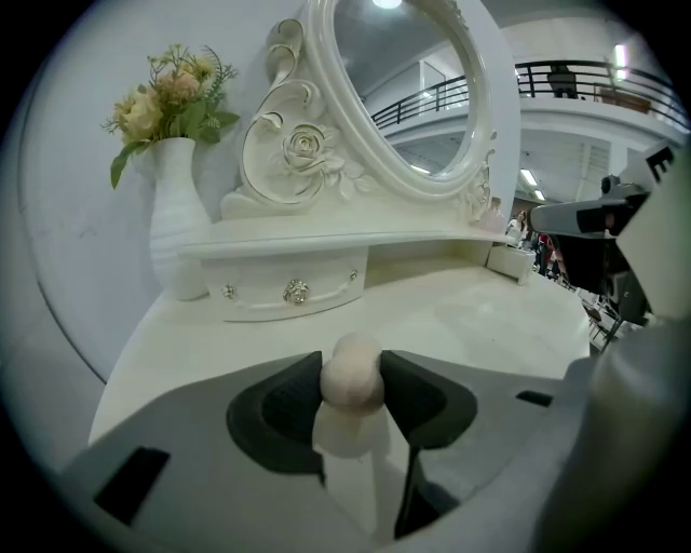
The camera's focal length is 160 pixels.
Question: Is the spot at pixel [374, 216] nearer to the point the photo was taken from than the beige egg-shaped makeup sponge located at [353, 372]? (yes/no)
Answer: no

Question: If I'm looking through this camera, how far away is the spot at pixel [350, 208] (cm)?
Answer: About 26.3 cm.

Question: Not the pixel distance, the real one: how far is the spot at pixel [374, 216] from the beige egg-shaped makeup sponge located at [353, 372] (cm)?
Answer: Roughly 26.4 cm.

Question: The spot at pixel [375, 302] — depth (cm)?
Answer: I'd estimate 20.5 cm.

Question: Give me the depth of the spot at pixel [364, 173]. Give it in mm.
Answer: I'd estimate 245 mm.

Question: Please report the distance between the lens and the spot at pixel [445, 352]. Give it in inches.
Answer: Approximately 5.5 in.

